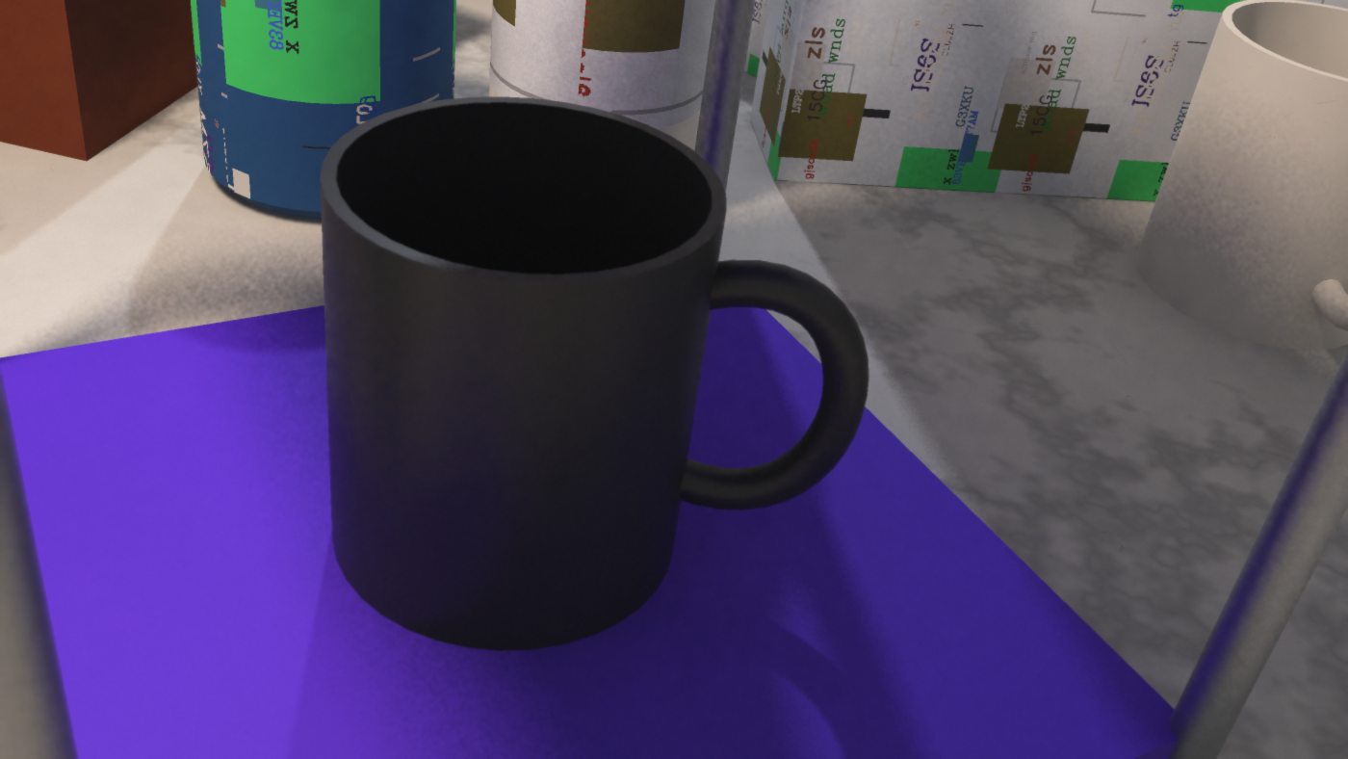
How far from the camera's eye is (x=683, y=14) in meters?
0.43

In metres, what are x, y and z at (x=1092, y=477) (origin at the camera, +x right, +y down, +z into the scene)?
(0.120, 0.028, 0.387)

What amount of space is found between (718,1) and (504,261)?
126 mm

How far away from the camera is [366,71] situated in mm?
426

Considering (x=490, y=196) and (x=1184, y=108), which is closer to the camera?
(x=490, y=196)

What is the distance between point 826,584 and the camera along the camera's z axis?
322 millimetres

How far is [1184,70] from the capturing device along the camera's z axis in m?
0.52

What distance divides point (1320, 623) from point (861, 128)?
9.79 inches

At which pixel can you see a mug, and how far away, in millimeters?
(536, 382), 253 millimeters

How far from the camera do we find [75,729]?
26.2 cm

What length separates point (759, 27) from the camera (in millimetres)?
595

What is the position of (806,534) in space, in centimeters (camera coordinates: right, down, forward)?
(3.3, 3.9, 33.6)

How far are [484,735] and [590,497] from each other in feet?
0.17

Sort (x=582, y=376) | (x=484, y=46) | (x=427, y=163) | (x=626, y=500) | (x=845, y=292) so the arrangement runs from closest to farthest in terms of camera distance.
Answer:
(x=582, y=376) → (x=626, y=500) → (x=427, y=163) → (x=845, y=292) → (x=484, y=46)

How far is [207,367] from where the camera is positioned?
14.33 inches

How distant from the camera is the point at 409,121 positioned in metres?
0.29

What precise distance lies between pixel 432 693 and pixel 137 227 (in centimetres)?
23.1

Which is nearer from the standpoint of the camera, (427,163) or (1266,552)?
(1266,552)
